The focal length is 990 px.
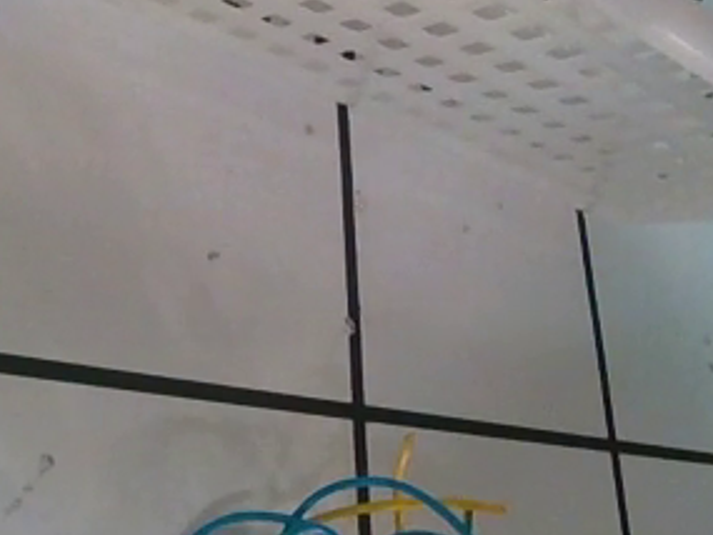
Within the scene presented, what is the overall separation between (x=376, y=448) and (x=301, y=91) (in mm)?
93

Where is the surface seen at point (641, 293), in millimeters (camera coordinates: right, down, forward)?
(93, 8, 336)

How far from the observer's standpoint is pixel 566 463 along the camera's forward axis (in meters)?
0.285

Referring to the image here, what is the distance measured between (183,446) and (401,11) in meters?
0.098

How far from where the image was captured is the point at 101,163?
21.0cm

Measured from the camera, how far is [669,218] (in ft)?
1.025

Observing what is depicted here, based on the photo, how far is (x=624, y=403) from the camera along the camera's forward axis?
1.022ft

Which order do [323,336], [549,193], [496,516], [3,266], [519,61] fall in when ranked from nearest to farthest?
[3,266] < [519,61] < [323,336] < [496,516] < [549,193]

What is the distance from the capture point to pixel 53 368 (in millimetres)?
189

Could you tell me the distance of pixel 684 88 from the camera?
20.9 centimetres

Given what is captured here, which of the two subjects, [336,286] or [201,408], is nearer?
[201,408]

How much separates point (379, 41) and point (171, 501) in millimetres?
105

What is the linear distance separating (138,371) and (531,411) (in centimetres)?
12.4

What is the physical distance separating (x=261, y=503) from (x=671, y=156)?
0.428 ft

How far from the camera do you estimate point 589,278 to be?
320mm

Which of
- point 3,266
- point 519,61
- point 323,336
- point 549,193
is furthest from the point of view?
point 549,193

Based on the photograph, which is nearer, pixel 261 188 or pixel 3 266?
pixel 3 266

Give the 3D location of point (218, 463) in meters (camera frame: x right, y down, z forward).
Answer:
(-0.029, 0.041, 0.209)

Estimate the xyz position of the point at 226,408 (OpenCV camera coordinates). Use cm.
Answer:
(-2.8, 3.1, 21.4)

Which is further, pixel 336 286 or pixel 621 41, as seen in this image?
pixel 336 286

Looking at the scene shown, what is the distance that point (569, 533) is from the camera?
0.909 feet

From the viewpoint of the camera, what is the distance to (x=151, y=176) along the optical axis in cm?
21.8

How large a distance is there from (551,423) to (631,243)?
0.279 feet
